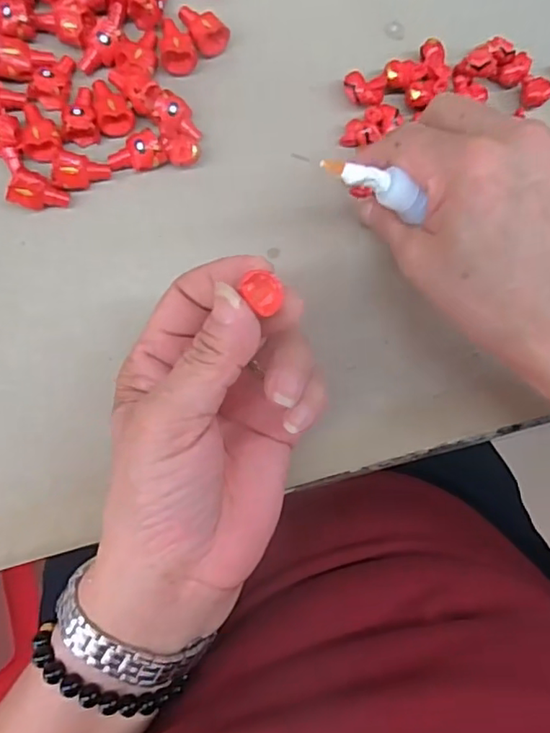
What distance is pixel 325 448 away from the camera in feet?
0.967

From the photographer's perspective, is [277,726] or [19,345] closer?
[277,726]

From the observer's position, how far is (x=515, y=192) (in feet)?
0.683

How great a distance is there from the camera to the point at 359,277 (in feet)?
0.944

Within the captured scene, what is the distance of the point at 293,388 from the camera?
0.220m

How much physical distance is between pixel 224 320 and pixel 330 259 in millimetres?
102

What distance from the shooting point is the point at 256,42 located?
0.291 meters

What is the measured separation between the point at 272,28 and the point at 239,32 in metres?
0.017

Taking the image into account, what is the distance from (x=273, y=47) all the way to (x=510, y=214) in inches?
6.28

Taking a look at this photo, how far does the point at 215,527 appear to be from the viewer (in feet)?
0.714

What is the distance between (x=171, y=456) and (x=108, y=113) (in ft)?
0.545

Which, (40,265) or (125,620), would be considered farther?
(40,265)

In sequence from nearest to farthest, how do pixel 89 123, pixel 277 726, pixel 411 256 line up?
pixel 277 726
pixel 411 256
pixel 89 123

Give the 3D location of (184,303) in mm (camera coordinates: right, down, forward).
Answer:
(-36, -26, 232)

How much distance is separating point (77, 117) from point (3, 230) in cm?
6.2

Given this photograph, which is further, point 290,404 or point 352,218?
point 352,218

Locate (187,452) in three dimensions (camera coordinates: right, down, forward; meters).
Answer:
(-0.030, 0.030, 0.202)

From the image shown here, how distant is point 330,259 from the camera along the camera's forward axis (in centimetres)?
28.8

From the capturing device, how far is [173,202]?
28.2 cm

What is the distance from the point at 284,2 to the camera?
0.966 feet

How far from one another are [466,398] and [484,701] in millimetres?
145

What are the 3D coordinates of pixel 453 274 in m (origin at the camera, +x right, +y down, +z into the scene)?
(0.071, -0.036, 0.226)

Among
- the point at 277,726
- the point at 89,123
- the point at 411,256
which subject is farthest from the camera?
the point at 89,123
